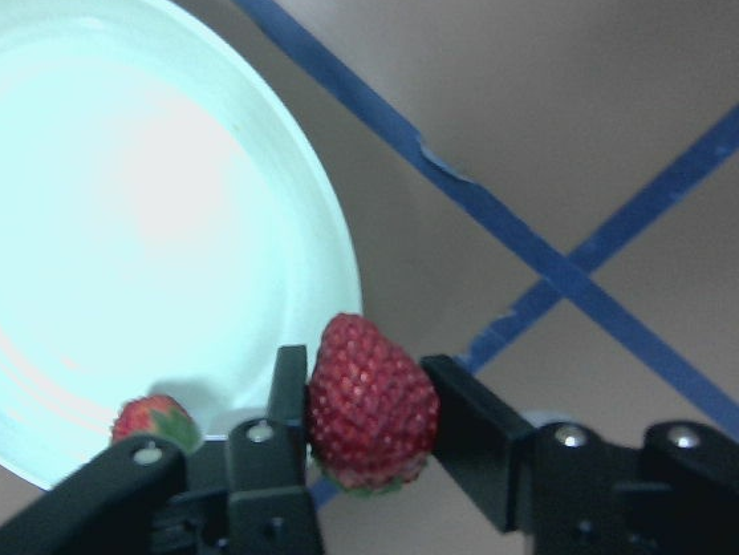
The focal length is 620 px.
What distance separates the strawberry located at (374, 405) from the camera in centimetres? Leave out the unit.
12.7
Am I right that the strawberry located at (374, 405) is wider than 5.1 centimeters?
no
